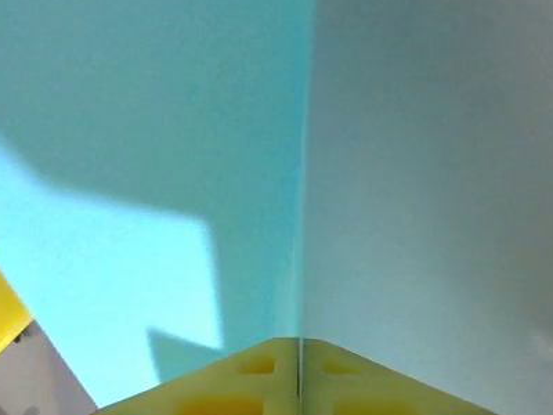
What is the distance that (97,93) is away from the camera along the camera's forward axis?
0.386 ft

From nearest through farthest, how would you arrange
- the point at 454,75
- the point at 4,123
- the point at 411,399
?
the point at 411,399, the point at 454,75, the point at 4,123

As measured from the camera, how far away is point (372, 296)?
0.402 ft

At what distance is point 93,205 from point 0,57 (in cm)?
3.7

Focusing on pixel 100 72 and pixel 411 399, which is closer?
pixel 411 399

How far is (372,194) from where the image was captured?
0.115 metres

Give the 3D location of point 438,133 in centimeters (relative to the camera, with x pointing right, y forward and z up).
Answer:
(3.0, 10.0, 1.4)

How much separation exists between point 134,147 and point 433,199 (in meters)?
0.064

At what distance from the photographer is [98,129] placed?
0.390ft

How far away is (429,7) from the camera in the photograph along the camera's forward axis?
0.094 m

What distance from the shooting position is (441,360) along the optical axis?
113 millimetres

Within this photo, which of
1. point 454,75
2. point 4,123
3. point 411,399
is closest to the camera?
point 411,399

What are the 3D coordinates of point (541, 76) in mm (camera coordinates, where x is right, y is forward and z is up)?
(42, 83, 21)

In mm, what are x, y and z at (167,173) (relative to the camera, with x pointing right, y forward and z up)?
(-24, 121, 8)

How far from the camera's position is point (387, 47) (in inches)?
4.04

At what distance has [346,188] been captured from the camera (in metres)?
0.120

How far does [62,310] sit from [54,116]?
0.045 metres

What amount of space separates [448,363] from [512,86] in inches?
2.26

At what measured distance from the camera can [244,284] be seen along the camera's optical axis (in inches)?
4.92

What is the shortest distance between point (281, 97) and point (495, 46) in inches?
1.83

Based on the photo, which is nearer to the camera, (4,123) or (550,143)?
(550,143)

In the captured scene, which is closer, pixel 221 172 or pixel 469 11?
pixel 469 11

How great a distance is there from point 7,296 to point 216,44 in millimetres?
78
